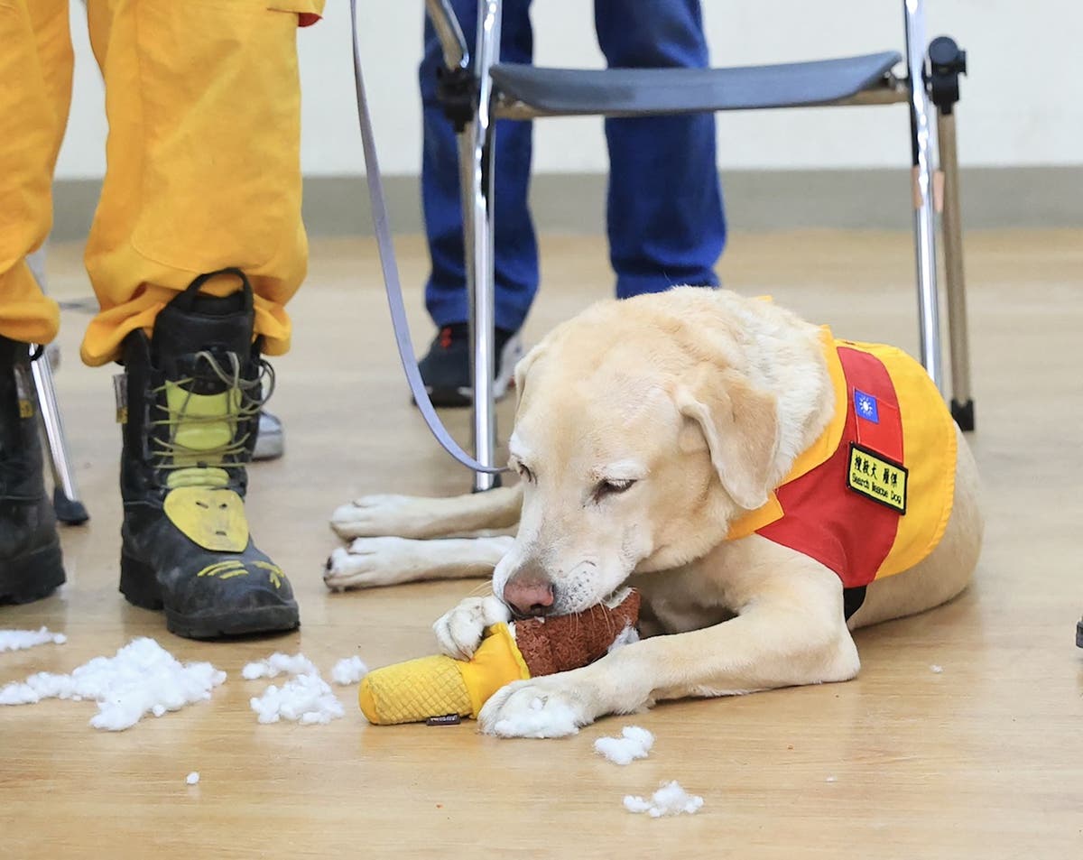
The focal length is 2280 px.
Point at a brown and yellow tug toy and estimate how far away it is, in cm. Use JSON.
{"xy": [494, 663], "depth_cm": 181.4}
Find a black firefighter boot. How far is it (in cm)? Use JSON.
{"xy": [195, 470], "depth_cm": 210.4}
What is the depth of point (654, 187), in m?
2.765
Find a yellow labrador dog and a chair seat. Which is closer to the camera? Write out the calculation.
Yellow labrador dog: pixel (693, 503), depth: about 187.1 cm
Chair seat: pixel (688, 87), depth: about 235.3 cm
Compare the depths: 187.1 < 235.3
Closer to the camera: yellow labrador dog
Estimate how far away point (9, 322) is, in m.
2.079
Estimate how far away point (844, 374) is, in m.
1.950
